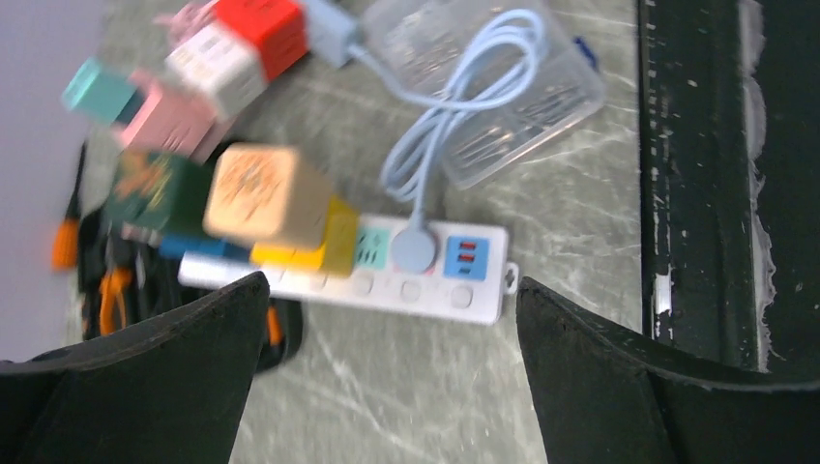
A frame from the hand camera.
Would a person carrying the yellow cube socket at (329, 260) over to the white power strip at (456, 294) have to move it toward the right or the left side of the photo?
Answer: right
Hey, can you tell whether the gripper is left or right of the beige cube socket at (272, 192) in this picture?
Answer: right
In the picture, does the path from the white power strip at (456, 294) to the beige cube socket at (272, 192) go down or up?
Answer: up
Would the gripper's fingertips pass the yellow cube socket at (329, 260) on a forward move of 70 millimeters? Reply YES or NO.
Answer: NO
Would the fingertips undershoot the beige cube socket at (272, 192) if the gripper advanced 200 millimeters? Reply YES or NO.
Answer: NO
